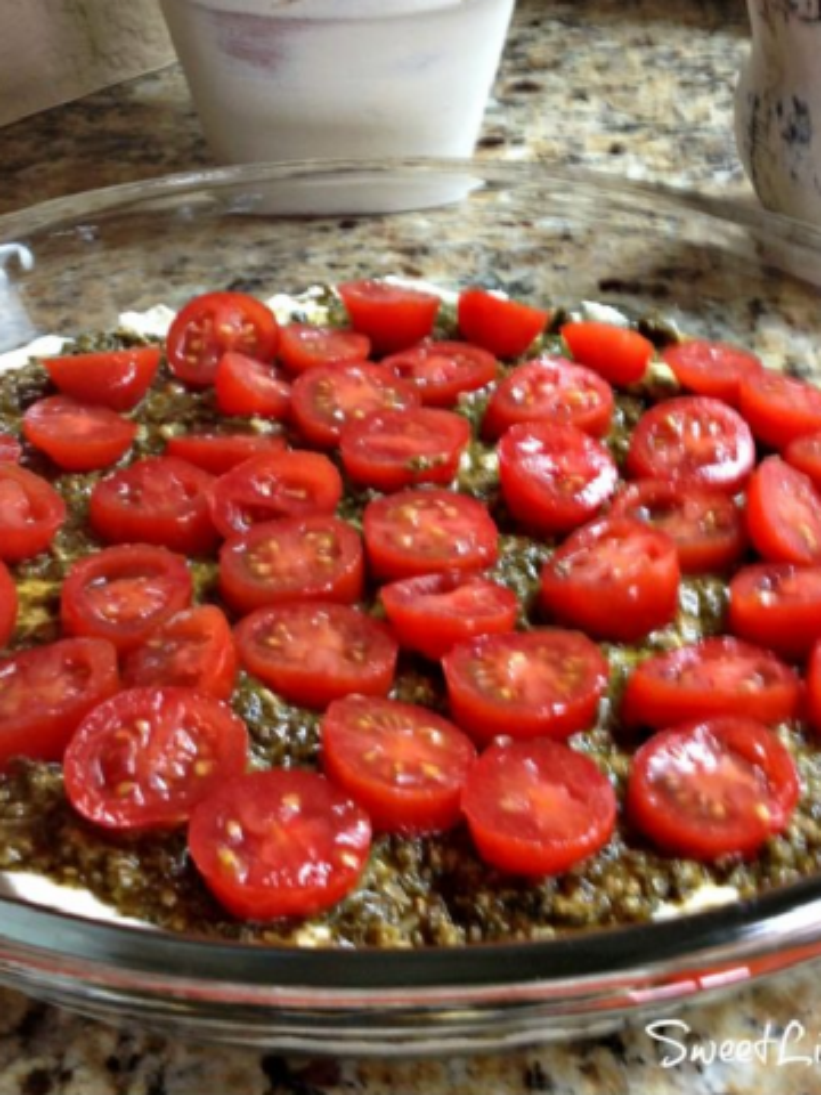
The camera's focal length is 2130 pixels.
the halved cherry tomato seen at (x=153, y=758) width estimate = 2.6 cm
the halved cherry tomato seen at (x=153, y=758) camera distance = 29.5 cm
